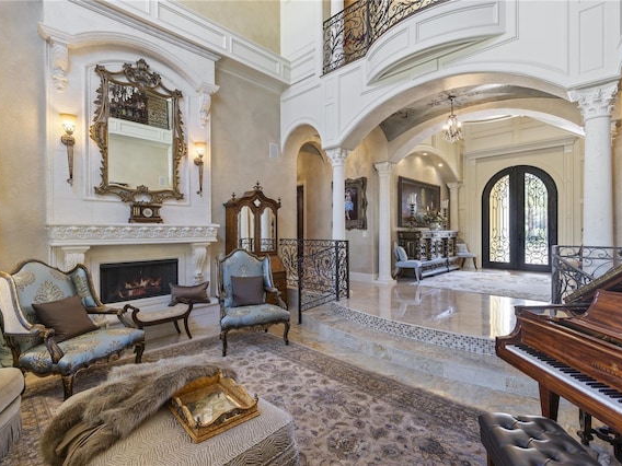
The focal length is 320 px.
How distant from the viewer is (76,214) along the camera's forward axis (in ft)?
13.5

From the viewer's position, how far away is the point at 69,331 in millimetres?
2972

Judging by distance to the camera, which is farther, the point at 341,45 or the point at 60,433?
the point at 341,45

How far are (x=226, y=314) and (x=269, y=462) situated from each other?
2.50 m

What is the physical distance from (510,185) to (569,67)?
20.7ft

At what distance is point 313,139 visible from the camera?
7.32 meters

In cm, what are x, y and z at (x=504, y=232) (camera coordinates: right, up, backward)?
(554, 2, -892)

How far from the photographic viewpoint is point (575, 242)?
7514 millimetres

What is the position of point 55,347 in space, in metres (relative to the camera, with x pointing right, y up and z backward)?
(-2.09, -0.93, -2.63)

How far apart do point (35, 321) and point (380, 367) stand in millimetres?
3355

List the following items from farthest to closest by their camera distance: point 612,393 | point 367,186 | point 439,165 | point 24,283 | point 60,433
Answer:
point 439,165
point 367,186
point 24,283
point 60,433
point 612,393

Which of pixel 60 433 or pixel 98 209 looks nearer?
pixel 60 433

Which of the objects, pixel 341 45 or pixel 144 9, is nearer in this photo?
pixel 144 9

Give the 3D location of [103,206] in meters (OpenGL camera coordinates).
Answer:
(-2.80, 0.36, -4.34)

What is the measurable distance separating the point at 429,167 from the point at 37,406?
366 inches

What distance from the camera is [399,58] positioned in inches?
162

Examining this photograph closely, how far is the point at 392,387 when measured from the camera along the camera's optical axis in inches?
110

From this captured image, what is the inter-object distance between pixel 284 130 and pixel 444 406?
5475 mm

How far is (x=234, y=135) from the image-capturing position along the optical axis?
5789mm

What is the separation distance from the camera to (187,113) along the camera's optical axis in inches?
203

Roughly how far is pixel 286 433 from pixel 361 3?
6.01 m

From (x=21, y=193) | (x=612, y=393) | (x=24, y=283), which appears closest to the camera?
(x=612, y=393)

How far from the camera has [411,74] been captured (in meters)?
4.35
